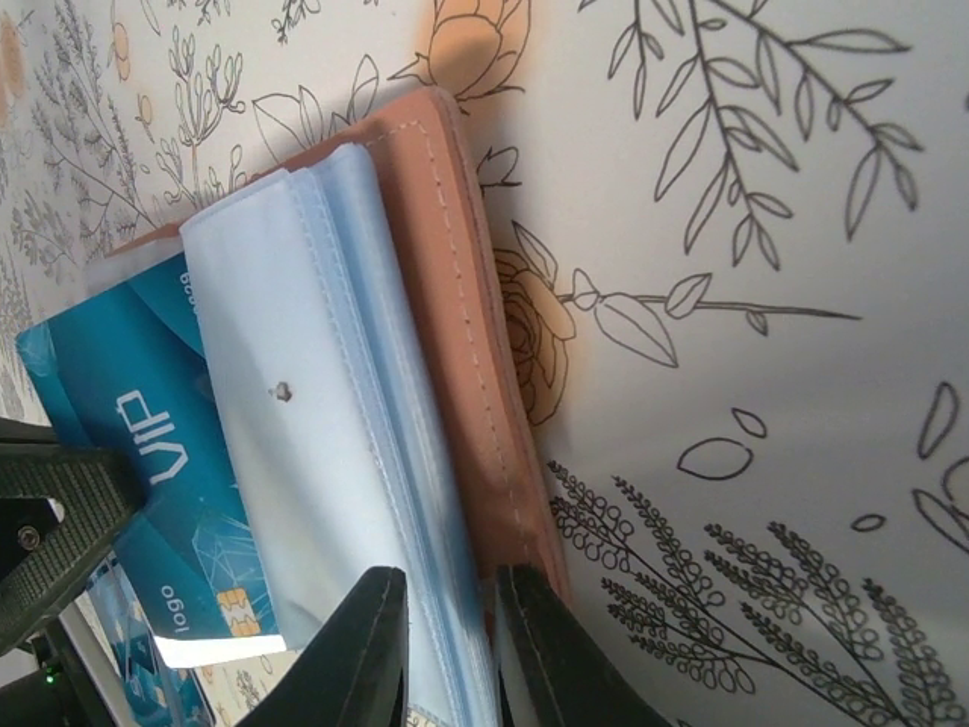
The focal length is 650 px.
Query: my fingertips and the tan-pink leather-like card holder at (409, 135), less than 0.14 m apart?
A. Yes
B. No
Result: A
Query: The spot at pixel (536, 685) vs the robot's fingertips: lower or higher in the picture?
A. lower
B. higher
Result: A
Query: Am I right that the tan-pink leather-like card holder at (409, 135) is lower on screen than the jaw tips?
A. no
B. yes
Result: A
